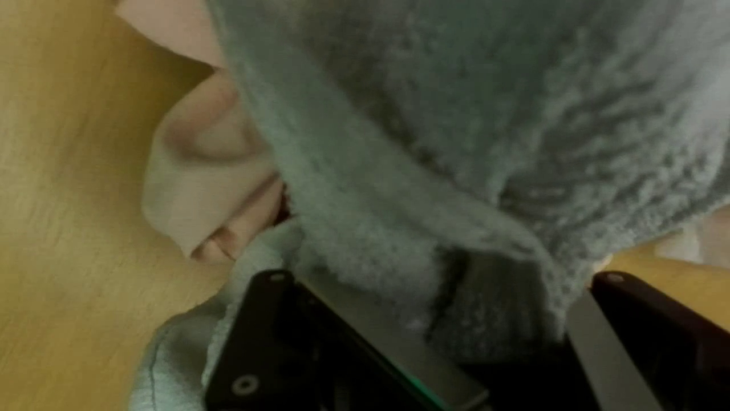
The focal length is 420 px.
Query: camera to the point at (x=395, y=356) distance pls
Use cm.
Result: Approx. 8.9 cm.
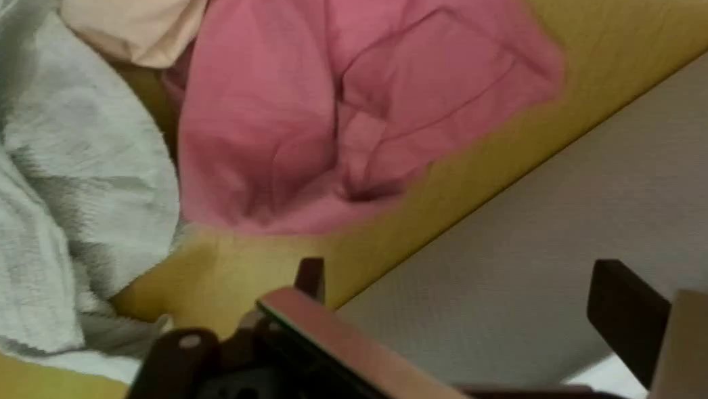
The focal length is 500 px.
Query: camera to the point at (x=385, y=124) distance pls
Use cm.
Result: Approx. 29.1 cm.
